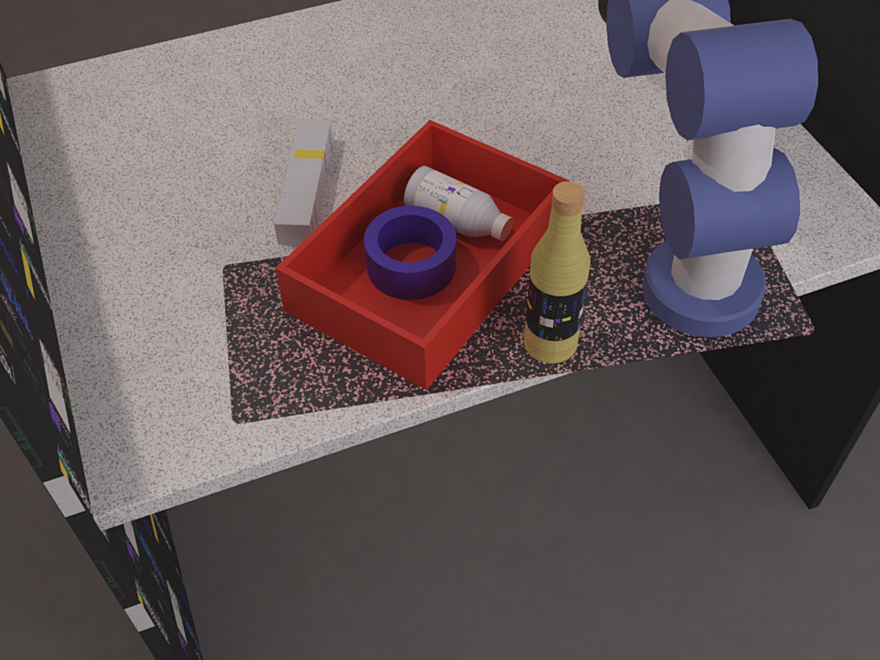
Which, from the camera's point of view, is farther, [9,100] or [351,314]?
[9,100]

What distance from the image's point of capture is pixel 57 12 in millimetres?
2742

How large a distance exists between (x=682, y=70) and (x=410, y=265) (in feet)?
1.183

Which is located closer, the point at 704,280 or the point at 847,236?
the point at 704,280

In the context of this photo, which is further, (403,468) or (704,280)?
(403,468)

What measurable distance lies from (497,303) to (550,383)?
2.670ft

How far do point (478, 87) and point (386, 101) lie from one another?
132mm

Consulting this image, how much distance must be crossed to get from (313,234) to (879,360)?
0.863m

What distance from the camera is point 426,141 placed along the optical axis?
125.6cm

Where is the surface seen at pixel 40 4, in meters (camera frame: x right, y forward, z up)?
(-1.104, 2.769, 0.901)

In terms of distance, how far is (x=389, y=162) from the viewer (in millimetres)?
1207

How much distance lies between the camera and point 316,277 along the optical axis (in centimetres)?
117.3

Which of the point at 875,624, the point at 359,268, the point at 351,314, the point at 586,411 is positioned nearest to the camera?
the point at 351,314

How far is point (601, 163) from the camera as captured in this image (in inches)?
51.68

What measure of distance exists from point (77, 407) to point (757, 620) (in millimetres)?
1145

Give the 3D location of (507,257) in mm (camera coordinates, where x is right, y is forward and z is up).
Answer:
(75, 1120, 81)

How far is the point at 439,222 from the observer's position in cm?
117.6

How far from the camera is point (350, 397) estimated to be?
108.4 cm

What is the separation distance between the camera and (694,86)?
37.45 inches

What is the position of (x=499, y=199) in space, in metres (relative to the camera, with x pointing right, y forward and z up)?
(0.075, 1.268, 0.166)

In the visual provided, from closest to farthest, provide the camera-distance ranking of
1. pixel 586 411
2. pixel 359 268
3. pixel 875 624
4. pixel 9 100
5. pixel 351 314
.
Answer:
pixel 351 314
pixel 359 268
pixel 9 100
pixel 875 624
pixel 586 411

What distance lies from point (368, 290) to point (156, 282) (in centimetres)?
25.4

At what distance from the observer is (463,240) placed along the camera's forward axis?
1224 mm
